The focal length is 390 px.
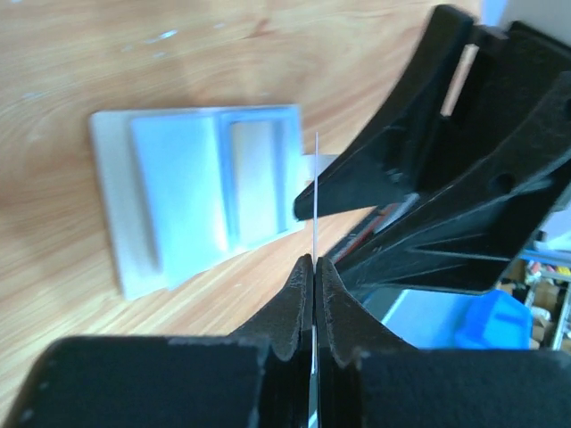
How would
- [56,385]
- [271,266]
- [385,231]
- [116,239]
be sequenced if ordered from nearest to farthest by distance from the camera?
[56,385]
[385,231]
[116,239]
[271,266]

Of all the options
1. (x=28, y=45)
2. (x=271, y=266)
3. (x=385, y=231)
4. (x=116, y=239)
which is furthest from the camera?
(x=271, y=266)

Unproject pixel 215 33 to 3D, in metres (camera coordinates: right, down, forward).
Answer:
(-0.044, -0.114, 0.247)

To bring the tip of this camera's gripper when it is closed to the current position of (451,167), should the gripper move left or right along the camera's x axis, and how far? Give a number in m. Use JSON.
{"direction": "right", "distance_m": 0.074}

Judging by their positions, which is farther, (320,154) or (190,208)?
(320,154)

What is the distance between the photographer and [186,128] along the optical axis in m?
0.230

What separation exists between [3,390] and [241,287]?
0.485 feet

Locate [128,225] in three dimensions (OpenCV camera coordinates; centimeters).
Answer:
(-8.6, 0.6, 22.1)

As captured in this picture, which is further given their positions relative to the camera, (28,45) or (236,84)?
(236,84)

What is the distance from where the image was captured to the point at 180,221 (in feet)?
0.756

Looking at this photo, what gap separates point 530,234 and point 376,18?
11.94 inches

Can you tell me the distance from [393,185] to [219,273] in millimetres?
141

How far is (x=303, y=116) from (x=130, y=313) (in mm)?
195

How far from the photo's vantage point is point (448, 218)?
0.146 meters

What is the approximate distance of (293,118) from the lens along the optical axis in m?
0.298

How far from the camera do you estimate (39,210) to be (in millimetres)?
192

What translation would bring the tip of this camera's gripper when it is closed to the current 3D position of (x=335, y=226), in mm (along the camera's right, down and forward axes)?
(38, -7, 228)

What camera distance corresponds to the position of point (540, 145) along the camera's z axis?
12.9 cm

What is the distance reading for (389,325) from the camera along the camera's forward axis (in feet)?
1.661

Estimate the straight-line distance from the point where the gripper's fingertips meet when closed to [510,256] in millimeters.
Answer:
88

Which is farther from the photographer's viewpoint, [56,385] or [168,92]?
[168,92]

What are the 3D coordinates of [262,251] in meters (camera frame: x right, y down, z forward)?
(-0.017, 0.029, 0.309)

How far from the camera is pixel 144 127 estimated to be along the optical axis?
211 millimetres

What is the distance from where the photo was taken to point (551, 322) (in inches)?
167.07

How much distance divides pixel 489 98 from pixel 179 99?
0.170m

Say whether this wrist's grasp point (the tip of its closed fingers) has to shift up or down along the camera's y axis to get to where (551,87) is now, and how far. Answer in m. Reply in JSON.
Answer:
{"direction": "up", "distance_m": 0.063}
